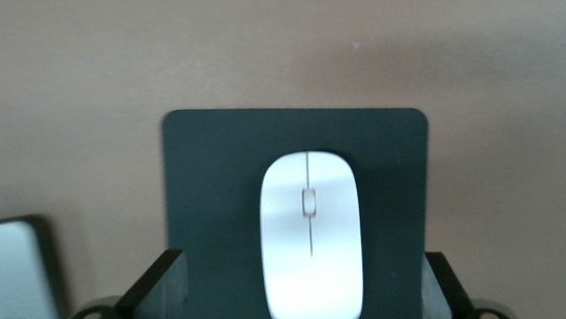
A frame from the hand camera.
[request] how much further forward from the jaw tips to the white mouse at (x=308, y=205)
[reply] 7 centimetres.
